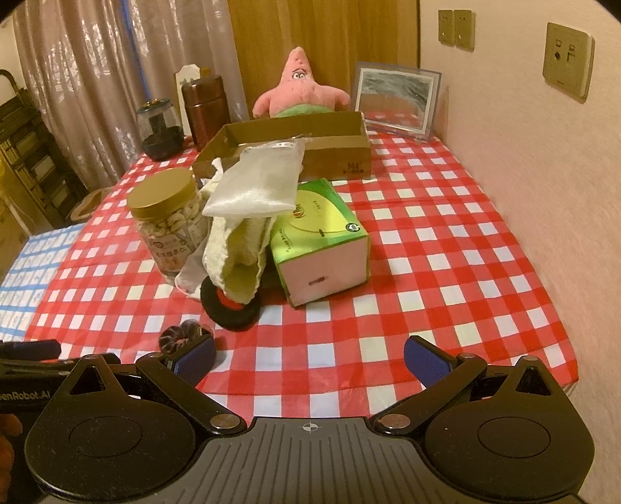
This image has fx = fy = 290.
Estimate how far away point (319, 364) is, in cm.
28.0
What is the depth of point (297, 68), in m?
0.609
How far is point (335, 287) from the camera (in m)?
0.327
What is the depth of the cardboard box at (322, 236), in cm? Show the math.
Physical size: about 9.5 cm
Edges: (272, 254), (360, 223)
Apparent size = sqrt((360 - 272)^2 + (254 - 223)^2) = 93 px
Depth = focal length * physical size / apparent size = 290 * 9.5 / 93 = 29.6 cm
